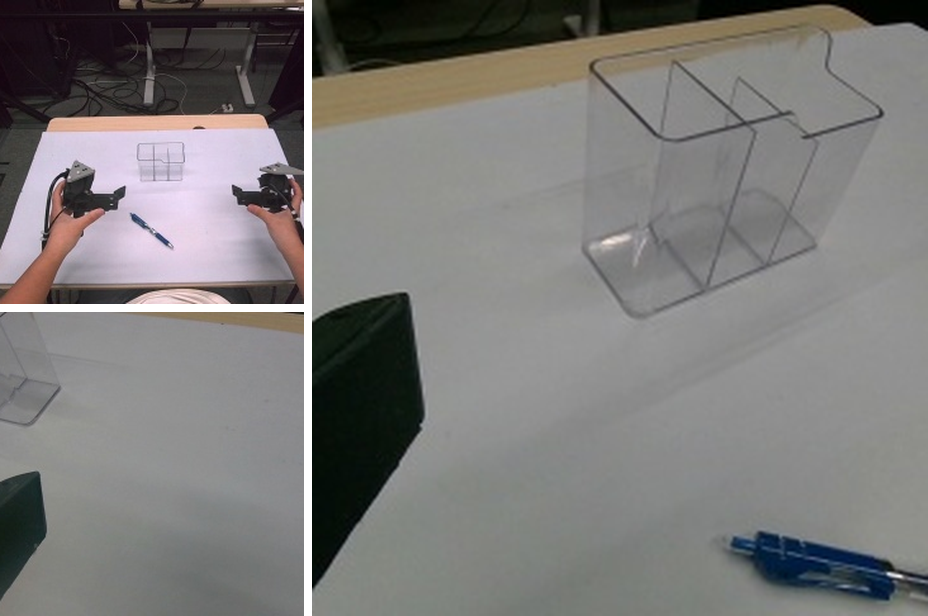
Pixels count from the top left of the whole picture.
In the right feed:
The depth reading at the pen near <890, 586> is 199 millimeters.
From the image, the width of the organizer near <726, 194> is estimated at 137 millimeters.
